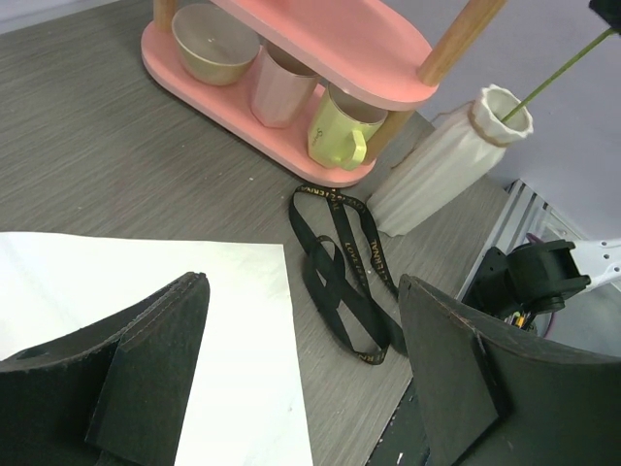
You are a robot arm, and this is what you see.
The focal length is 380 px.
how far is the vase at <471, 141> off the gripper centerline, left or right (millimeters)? right 178 mm
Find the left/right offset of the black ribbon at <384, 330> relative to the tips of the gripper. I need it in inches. right 3.9 in
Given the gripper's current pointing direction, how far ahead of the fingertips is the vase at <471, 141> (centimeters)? approx. 25.8 cm
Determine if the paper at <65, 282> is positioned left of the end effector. yes
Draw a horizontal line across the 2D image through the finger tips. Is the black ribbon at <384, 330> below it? yes
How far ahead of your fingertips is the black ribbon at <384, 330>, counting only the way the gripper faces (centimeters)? approx. 13.9 cm
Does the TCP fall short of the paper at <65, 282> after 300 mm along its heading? no
